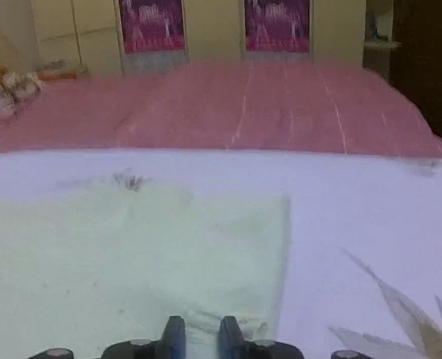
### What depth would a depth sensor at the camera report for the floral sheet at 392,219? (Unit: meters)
0.23

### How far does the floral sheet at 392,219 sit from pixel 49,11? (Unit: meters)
2.68

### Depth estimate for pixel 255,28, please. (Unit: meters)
2.30

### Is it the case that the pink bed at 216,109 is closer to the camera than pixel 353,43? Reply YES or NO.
YES

